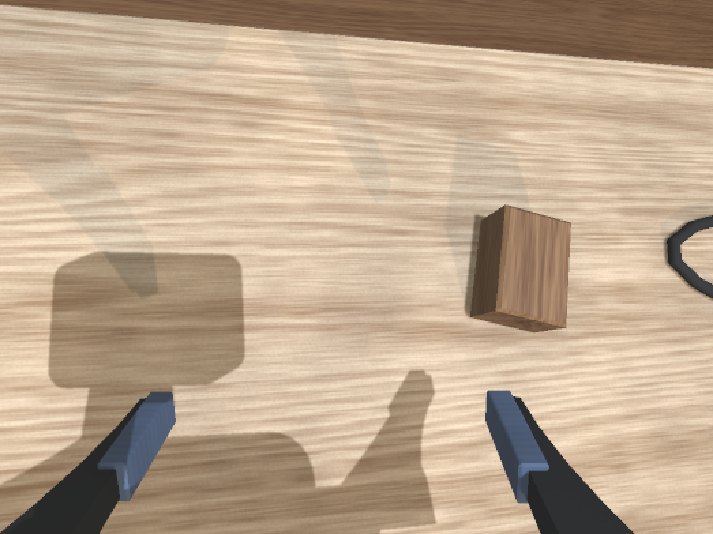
Pointing the fingers straight at the block calls for a shift of 62 mm to the right and 22 mm up.
The arm's lateral step to align the jaws with point x=246, y=143 is 34 mm to the left.
Seen from the wrist camera, point x=510, y=91 is offset from the fingertips by 72 mm to the right.
